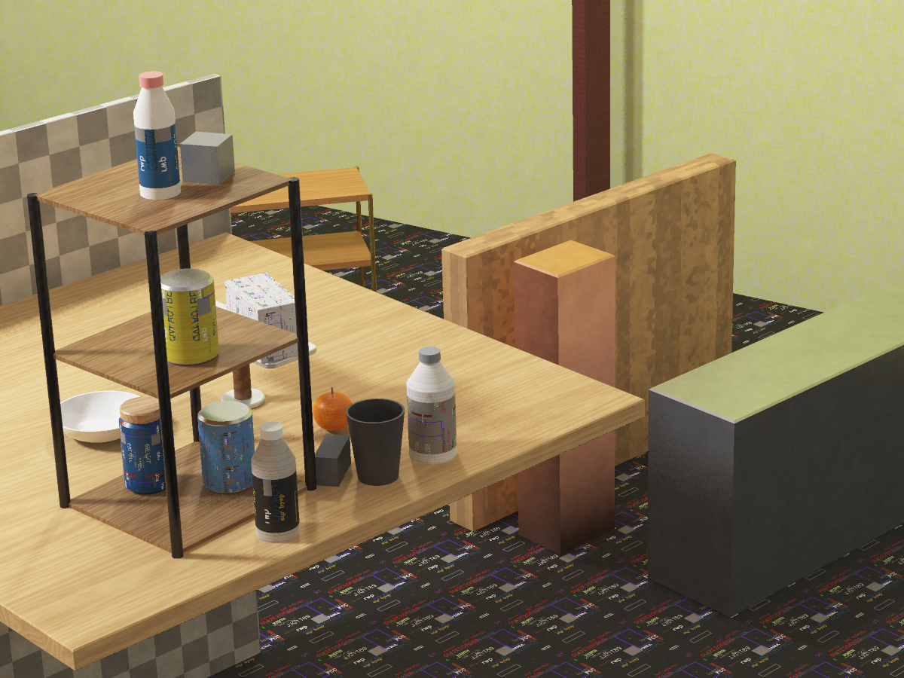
Depth estimate for the bowl near [93, 415], please.
=> About 3.40 metres.
Can you tell if the spot at pixel [862, 385] is more than 3 metres away from the camera? (Y/N)
=> Y
Could you estimate how far the block near [332, 459] is from the camera?
=> Roughly 3.17 metres.
For this image, determine the depth of the spot at pixel [44, 195].
=> Estimated at 2.97 metres.
Let me know the depth of the spot at pixel [224, 508].
=> Close to 3.12 metres.
